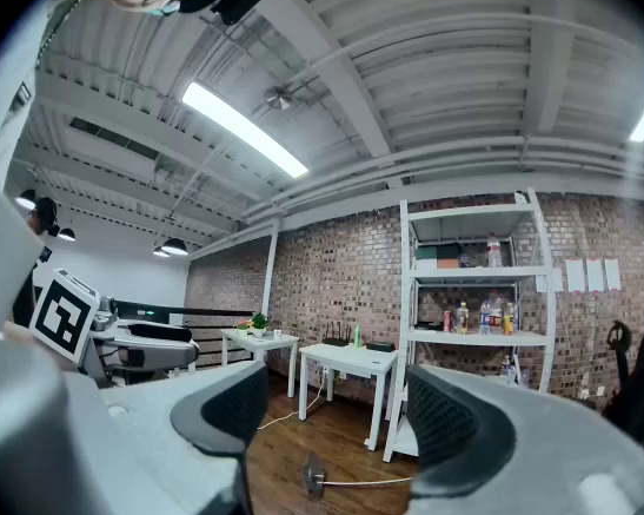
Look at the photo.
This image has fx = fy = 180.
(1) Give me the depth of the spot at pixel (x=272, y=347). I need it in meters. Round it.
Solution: The camera is 1.64 meters from the spot at pixel (x=272, y=347).
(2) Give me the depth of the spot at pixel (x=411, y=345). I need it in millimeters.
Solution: The spot at pixel (x=411, y=345) sits about 1432 millimeters away.
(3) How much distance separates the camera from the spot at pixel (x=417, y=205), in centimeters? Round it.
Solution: It's roughly 184 centimeters from the lens.
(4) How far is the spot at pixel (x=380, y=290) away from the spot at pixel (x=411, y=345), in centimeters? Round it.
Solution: About 65 centimeters, straight-line.
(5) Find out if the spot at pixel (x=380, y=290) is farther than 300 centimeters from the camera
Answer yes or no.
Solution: no
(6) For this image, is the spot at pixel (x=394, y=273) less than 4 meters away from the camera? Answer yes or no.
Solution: yes
